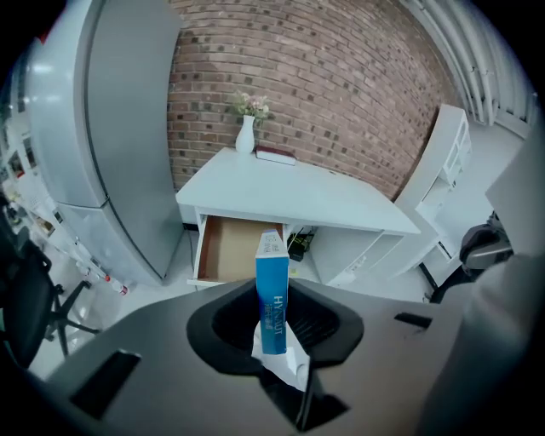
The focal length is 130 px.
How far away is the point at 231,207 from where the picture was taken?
1.130 feet

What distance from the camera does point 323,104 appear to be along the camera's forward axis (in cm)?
66.8

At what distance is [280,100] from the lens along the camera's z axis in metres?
0.640

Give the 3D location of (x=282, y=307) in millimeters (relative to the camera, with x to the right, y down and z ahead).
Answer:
(7, 73, 91)

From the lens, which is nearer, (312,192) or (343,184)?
(312,192)

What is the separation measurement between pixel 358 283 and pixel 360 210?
1.064m

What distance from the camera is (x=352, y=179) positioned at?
39.74 inches

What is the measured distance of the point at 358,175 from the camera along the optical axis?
3.501 ft

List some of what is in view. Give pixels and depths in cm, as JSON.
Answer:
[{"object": "open drawer", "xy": [223, 249], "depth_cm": 52.0}, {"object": "blue box", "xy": [272, 289], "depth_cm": 9.1}]

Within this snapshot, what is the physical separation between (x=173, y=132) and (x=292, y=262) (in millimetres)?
1439

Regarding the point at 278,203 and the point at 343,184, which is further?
the point at 343,184

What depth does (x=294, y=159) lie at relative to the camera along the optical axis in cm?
74.1

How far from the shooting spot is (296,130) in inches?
30.45

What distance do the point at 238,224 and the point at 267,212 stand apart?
10.25 inches

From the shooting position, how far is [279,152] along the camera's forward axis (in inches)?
30.42

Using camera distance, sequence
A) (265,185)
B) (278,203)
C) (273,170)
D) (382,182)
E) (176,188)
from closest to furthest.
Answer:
(278,203), (265,185), (273,170), (176,188), (382,182)

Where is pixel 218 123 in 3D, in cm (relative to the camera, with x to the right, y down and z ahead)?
(-35.0, -60.5, 67.9)

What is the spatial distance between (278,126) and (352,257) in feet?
3.341
